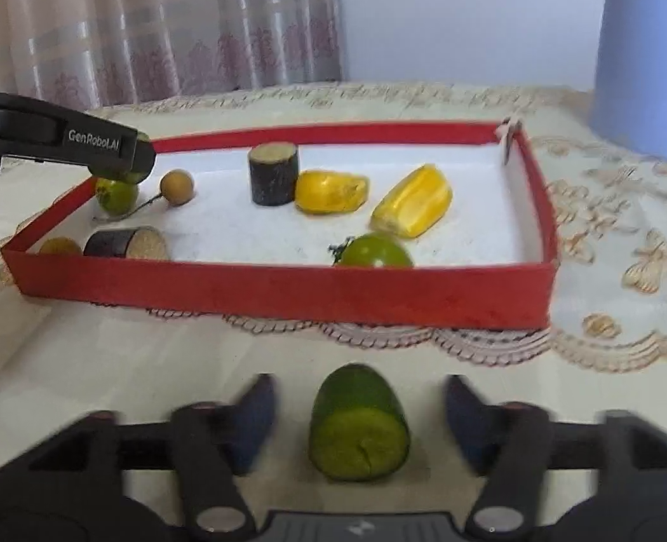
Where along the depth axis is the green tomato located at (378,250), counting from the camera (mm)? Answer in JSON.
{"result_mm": 202}
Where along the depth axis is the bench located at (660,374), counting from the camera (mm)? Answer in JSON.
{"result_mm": 159}
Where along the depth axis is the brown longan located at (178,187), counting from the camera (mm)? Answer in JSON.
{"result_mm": 326}
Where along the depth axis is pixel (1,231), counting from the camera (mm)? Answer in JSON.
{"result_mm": 362}
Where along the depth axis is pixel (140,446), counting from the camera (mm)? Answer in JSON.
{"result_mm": 81}
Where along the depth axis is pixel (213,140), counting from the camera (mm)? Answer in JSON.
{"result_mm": 380}
